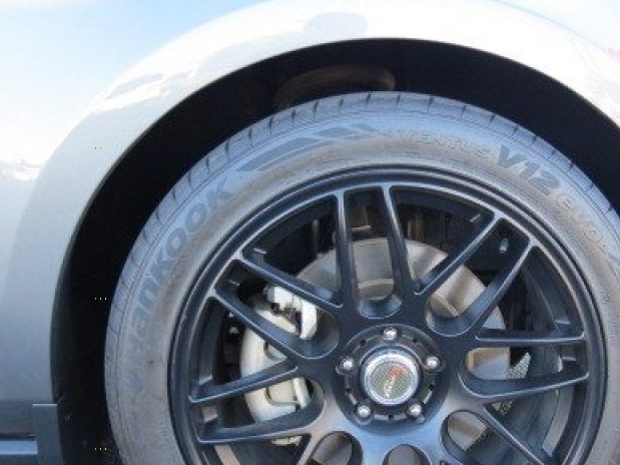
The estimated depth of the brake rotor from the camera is 1.31 metres.
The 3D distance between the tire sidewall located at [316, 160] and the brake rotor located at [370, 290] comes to 0.22 metres.
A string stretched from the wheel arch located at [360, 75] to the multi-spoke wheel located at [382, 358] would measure 0.39 metres.
